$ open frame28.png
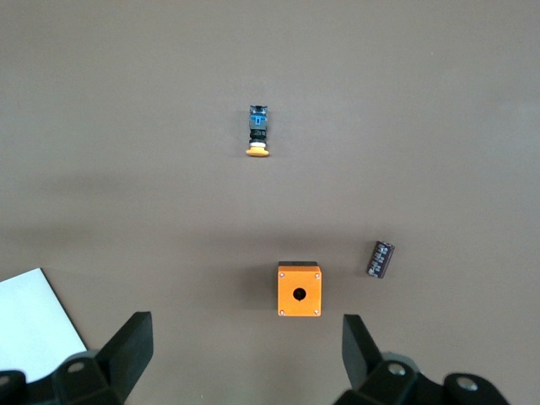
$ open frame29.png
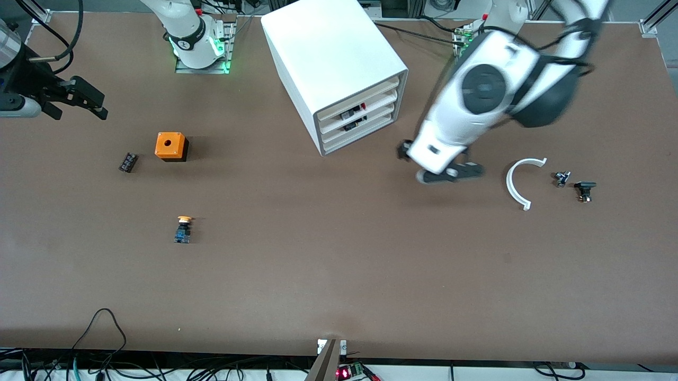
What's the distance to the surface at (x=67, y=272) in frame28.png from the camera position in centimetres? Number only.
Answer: 61.8
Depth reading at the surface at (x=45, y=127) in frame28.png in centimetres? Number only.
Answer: 58.8
